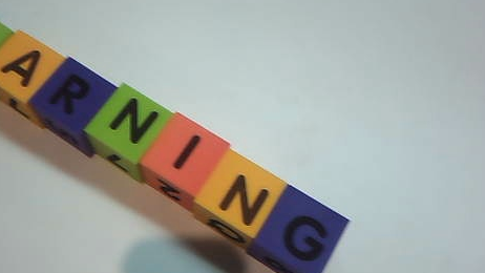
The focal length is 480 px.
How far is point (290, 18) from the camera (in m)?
0.459
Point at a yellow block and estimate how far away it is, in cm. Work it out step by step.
Position in the image: (236, 200)
Edge pixels: (217, 230), (257, 165)
Size in pixels = √((257 − 217)² + (230 − 165)²) = 76 px
Actual size ≈ 5.8 cm
Depth = focal length × actual size / size in pixels = 480 × 5.8 / 76 = 36.6 cm
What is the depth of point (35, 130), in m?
0.419
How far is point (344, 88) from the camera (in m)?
0.433
